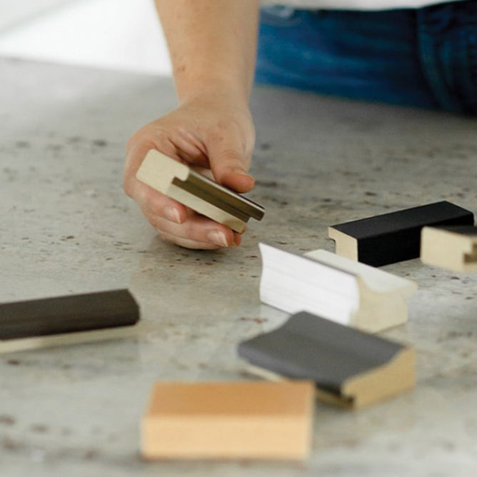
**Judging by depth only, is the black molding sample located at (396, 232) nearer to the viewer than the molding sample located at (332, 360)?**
no

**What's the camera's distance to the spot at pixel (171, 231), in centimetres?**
approx. 107.4 centimetres

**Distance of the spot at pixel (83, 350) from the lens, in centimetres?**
approx. 94.7 centimetres

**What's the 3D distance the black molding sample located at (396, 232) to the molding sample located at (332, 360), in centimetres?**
approx. 16.9 centimetres

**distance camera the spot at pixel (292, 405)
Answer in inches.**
approx. 33.3 inches

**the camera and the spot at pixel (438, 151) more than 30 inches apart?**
yes

